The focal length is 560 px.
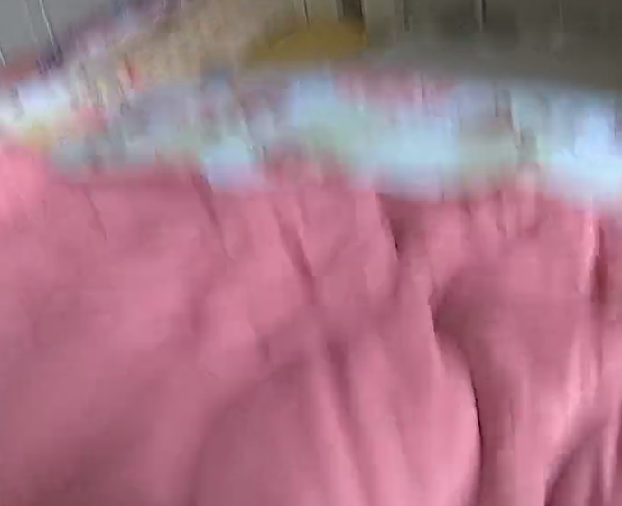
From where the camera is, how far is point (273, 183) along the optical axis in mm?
306

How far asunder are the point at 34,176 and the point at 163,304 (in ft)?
0.695

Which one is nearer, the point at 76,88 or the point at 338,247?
the point at 338,247

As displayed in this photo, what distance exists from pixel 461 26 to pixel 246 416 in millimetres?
946

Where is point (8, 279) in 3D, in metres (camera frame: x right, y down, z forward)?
(-0.184, 0.006, 0.301)

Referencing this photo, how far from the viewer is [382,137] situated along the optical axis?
1.190 feet

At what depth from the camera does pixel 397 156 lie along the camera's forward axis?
0.340 meters

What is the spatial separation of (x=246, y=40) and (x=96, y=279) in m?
0.847

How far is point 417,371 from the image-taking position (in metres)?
0.183

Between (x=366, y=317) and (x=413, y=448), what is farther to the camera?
(x=366, y=317)

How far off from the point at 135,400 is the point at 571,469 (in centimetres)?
15.9

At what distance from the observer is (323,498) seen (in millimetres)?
155

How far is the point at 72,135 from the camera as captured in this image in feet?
1.715

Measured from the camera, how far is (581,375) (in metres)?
0.164

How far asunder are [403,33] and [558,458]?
0.951 meters

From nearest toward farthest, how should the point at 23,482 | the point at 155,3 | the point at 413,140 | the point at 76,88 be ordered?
the point at 23,482 < the point at 413,140 < the point at 76,88 < the point at 155,3

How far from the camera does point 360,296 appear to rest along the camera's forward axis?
0.720 feet

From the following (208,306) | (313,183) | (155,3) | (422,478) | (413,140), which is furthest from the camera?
(155,3)

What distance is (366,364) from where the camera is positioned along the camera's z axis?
0.191 meters

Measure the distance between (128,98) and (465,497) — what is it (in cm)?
53.3

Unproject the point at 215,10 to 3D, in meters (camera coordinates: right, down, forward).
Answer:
(-0.215, -0.488, 1.041)

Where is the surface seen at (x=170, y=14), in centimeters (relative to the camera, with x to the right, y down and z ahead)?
(-30.1, -47.7, 101.8)

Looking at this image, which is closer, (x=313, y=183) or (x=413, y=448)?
(x=413, y=448)
